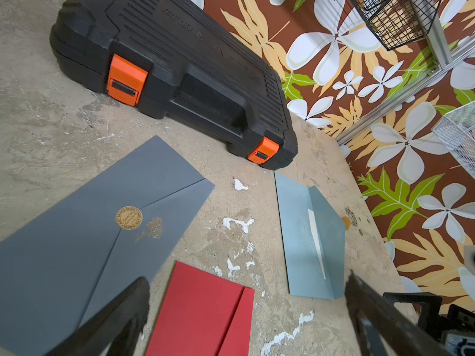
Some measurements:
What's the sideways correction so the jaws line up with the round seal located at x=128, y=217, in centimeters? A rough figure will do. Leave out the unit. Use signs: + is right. -13
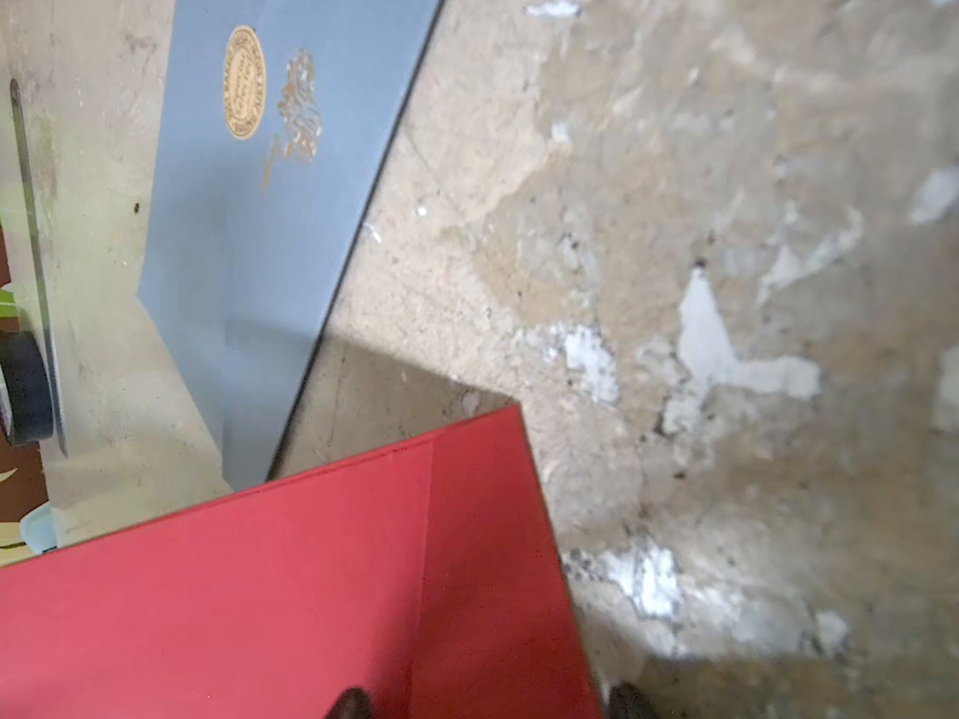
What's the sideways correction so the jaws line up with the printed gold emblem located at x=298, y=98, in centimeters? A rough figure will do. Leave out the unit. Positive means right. -5
